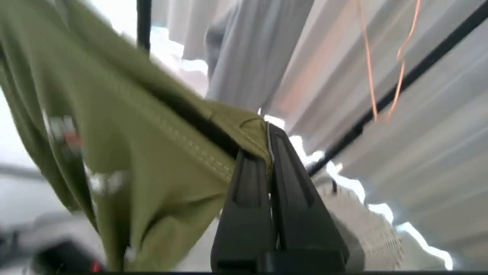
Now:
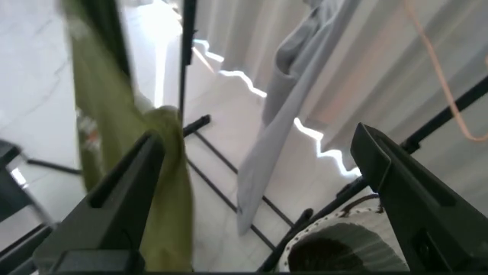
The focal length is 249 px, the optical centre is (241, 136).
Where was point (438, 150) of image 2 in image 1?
[384, 134]
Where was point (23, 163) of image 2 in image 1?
out of view
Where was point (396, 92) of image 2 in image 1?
[348, 81]
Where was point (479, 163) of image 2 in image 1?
[417, 144]
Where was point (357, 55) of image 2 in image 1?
[313, 46]
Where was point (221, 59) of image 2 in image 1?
[182, 47]
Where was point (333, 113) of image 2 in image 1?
[293, 102]
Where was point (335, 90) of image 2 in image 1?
[294, 80]
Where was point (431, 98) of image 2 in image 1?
[378, 87]
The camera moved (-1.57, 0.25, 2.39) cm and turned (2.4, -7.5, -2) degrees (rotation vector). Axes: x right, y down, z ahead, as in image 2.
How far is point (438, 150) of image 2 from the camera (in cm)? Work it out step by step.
In image 1: (384, 134)
Lens distortion: small
With the camera's turn undone = (384, 134) rotated by (-2.4, 7.5, 2) degrees = (431, 151)
Disparity in x = 431 − 438 = -7 px, too small to triangulate
Depth by eye ≈ 103.5 cm
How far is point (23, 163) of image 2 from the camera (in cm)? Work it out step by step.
In image 1: out of view, so can't triangulate
Depth by eye ≈ 100.2 cm
